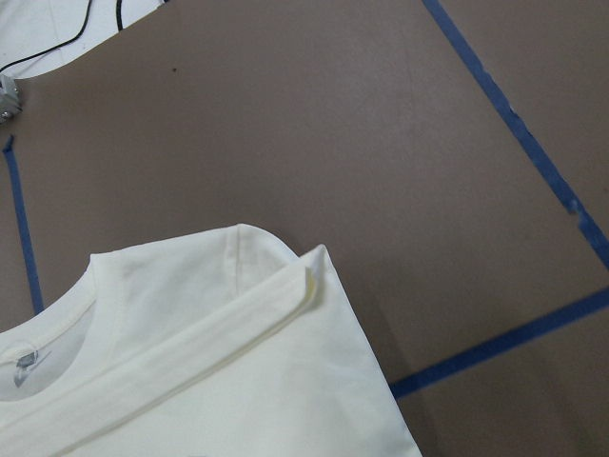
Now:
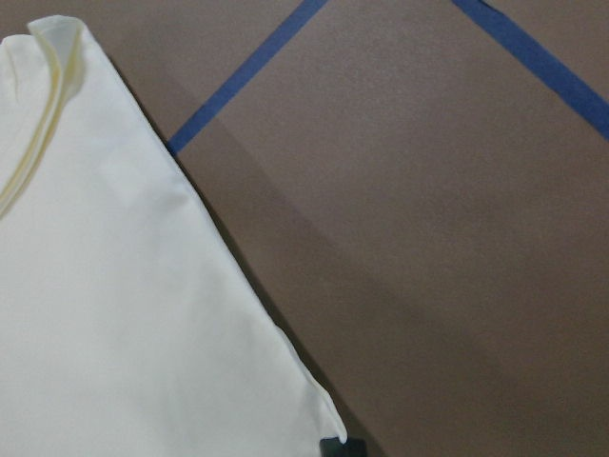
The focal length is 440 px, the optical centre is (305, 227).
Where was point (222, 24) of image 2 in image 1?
[463, 301]
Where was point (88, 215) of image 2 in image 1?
[313, 434]
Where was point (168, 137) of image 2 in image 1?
[394, 382]
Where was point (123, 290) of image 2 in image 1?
out of view
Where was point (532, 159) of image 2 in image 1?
out of view
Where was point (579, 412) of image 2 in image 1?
out of view
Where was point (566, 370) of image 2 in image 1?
out of view
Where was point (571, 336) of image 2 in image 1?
out of view
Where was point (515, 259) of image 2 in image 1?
out of view
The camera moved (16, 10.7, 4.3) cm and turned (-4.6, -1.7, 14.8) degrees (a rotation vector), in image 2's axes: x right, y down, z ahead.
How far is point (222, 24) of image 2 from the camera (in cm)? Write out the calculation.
In image 1: (463, 301)
Lens distortion: small
With the camera's turn undone = (463, 301) rotated by (4.6, 1.7, -14.8) degrees = (486, 222)
Shift in x = 486 - 222 = 264 px
Pixels from centre = 486 - 305 = 181 px
Depth = (focal length · move right - pixels from centre · move ahead) / shift = (440 · 16 - 181 · 4.3) / 264 = (7040 - 778.3) / 264 = 6261.7 / 264 = 23.7 cm
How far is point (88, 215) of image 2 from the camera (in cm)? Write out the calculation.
In image 1: (313, 434)
Lens distortion: small
With the camera's turn undone = (313, 434) rotated by (4.6, 1.7, -14.8) degrees = (372, 383)
Shift in x = 372 - 88 = 284 px
Pixels from centre = 372 - 305 = 67 px
Depth = (focal length · move right - pixels from centre · move ahead) / shift = (440 · 16 - 67 · 4.3) / 284 = (7040 - 288.1) / 284 = 6751.9 / 284 = 23.8 cm
